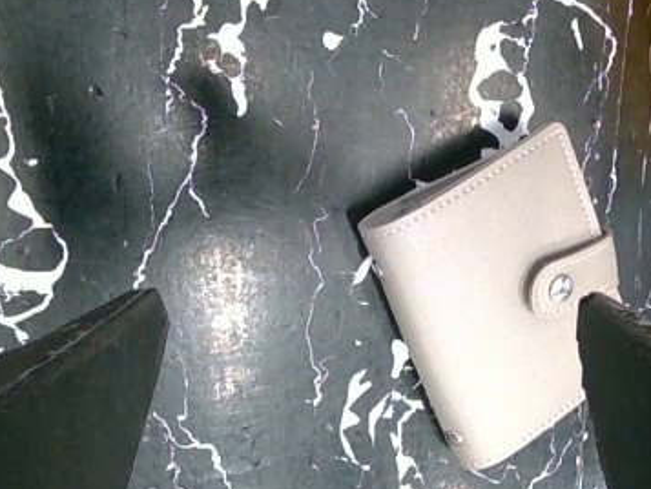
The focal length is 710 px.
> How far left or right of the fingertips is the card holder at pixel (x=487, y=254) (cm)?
right: 3.9 cm
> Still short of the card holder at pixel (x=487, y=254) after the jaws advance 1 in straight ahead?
yes
